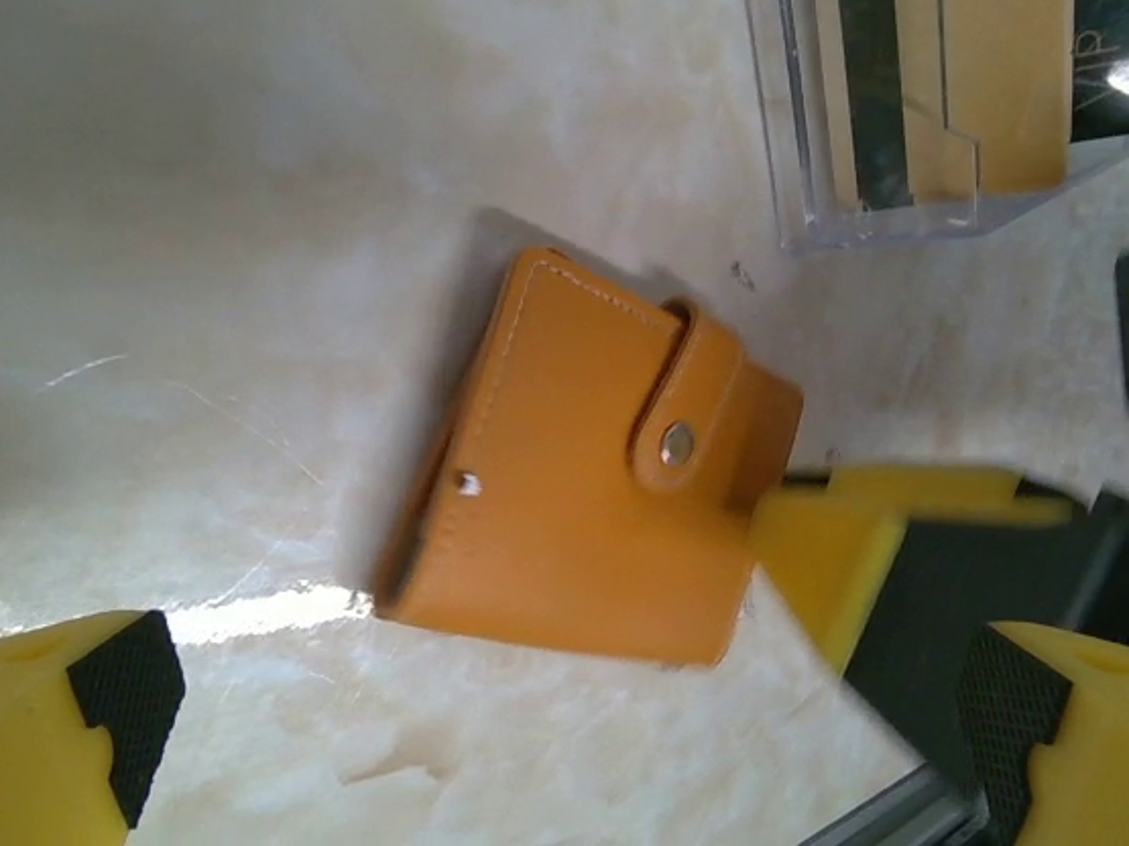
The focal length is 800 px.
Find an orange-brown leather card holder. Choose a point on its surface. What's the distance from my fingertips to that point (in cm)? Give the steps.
Where the fingertips would meet: at (569, 656), depth ≈ 9.4 cm
Orange-brown leather card holder: at (613, 440), depth ≈ 16.6 cm
Ahead = object depth − fingertip depth = 16.6 − 9.4 = 7.2 cm
Right of the fingertips ≈ 1.0 cm
Down from the fingertips ≈ -1.9 cm
Straight-line distance = √(ahead² + right² + down²) = √(7.2² + 1.0² + (-1.9)²) = 7.5 cm
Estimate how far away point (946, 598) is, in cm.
14.9
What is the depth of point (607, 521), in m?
0.169
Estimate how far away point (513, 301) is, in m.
0.148
